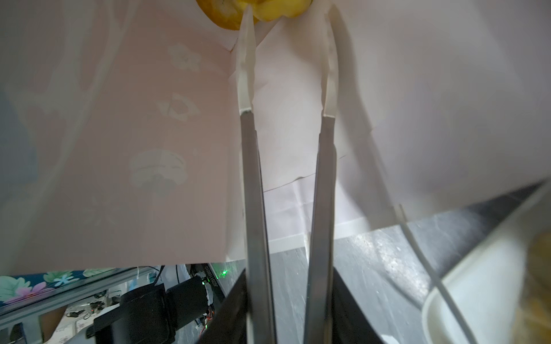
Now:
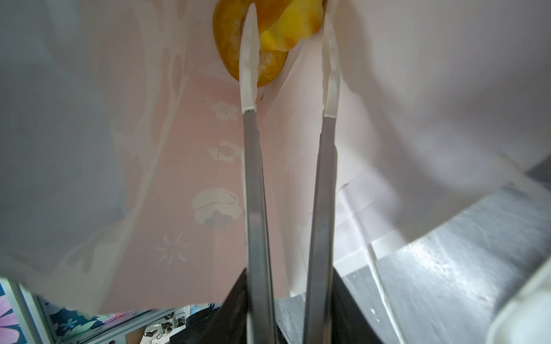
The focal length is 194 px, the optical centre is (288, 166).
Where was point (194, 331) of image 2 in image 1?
[129, 309]
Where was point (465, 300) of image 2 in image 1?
[408, 274]
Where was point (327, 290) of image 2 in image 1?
on the gripper
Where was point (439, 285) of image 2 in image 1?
[388, 262]
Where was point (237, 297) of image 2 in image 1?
on the gripper
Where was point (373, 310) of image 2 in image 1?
hidden
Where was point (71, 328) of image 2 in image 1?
out of view
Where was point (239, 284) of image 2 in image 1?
on the gripper
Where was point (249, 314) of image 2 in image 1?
on the gripper
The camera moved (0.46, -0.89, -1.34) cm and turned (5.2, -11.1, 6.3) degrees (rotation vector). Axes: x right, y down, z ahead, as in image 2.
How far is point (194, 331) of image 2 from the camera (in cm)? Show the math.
Same point in image 1: (129, 309)
Lens distortion: small, but non-square pixels can throw off triangulation
Depth ≈ 29.9 cm
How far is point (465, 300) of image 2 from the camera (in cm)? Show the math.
Same point in image 1: (408, 274)
Lens distortion: small, but non-square pixels can throw off triangulation
Depth ≈ 12.9 cm
